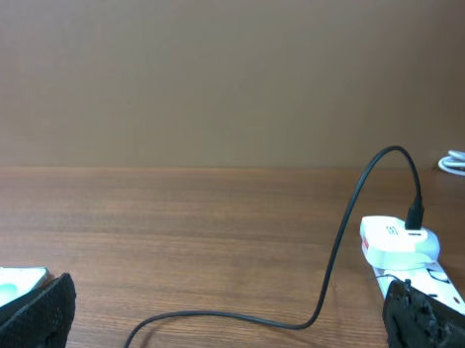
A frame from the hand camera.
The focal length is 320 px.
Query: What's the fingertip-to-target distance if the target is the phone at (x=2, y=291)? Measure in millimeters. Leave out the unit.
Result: 366
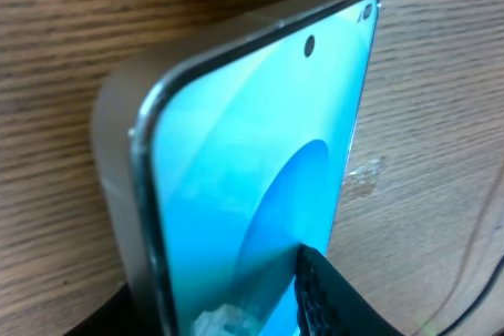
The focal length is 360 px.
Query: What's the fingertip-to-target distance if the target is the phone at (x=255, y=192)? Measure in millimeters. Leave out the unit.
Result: 36
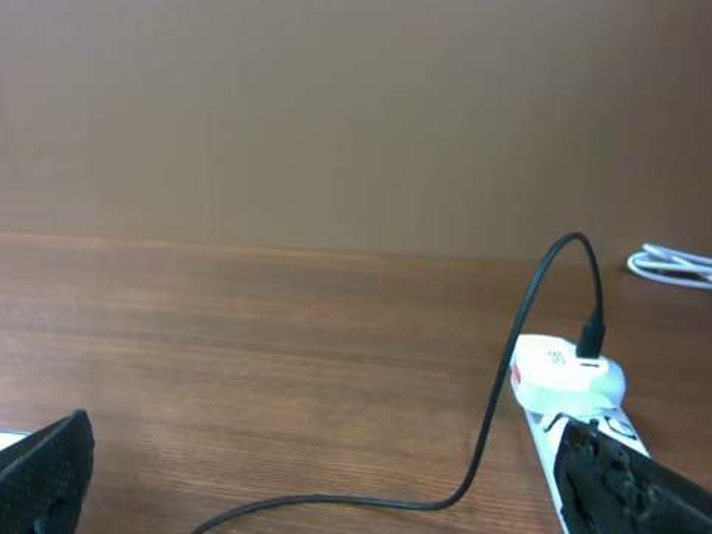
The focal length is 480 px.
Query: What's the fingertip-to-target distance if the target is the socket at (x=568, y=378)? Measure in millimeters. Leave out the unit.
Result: 284
